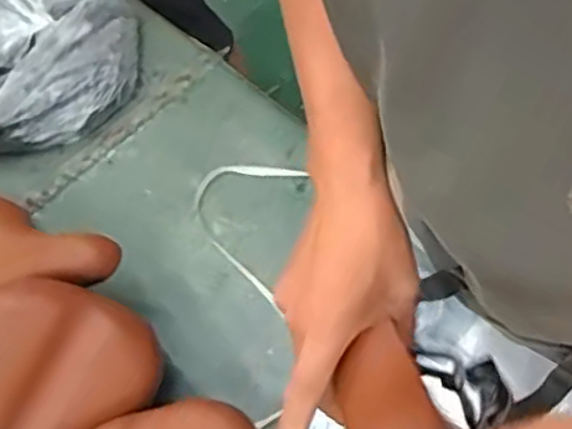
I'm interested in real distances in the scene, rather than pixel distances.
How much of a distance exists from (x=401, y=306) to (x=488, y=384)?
0.078 metres

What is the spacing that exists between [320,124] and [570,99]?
248mm

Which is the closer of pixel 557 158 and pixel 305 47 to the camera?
pixel 557 158

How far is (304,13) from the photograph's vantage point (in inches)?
18.67

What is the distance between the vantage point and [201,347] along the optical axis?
0.821 m

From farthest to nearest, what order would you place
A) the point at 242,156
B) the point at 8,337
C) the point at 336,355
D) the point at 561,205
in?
the point at 242,156 > the point at 8,337 > the point at 336,355 > the point at 561,205

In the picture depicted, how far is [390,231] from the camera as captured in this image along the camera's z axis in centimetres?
46.0

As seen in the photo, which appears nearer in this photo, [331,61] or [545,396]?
[331,61]

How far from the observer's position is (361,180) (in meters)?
0.458

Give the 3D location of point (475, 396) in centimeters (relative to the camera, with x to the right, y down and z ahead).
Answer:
(11.9, 11.3, 43.8)

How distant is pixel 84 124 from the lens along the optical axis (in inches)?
38.95

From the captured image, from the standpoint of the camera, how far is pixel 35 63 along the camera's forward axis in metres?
0.990

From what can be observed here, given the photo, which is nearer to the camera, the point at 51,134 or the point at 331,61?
the point at 331,61

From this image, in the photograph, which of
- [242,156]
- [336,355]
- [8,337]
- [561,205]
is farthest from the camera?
[242,156]

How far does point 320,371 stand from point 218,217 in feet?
1.525

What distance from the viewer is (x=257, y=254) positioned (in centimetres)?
86.2

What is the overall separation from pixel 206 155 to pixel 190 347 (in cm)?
24.4

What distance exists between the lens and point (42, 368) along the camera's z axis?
2.386ft

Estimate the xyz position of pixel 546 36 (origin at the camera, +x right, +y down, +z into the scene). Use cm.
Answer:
(9.0, -6.2, 22.6)

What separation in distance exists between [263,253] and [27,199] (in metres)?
0.315

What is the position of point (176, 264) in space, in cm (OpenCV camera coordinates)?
(-11.8, 5.3, 87.7)

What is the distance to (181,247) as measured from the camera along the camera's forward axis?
2.910 feet

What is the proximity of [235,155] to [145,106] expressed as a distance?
15.2 centimetres
